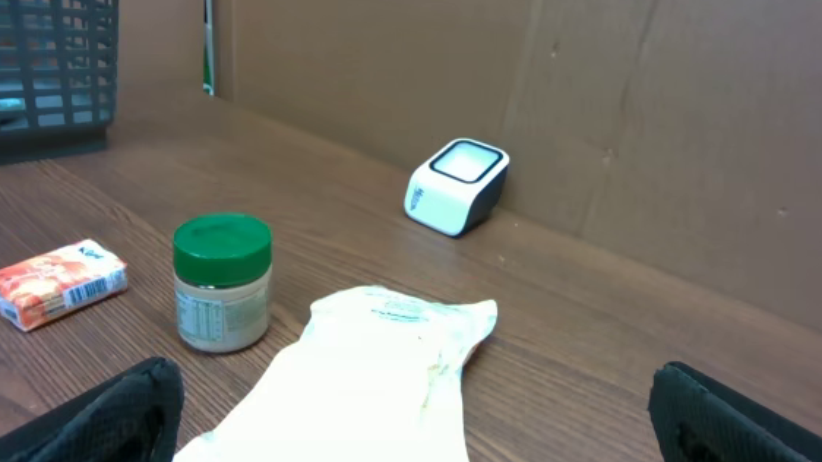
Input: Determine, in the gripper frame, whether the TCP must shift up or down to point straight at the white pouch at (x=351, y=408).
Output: down
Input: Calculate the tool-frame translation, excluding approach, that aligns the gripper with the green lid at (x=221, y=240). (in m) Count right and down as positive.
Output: -0.144, 0.084
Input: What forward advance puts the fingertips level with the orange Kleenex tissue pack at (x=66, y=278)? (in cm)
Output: 22.9
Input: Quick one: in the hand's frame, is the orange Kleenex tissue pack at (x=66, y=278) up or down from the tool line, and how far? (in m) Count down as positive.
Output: 0.124
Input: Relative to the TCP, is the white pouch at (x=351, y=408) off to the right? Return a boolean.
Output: False
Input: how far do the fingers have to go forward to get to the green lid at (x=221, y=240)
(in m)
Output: 0.217
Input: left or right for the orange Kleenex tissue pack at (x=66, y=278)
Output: left
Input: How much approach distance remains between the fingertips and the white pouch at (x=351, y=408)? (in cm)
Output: 14.1
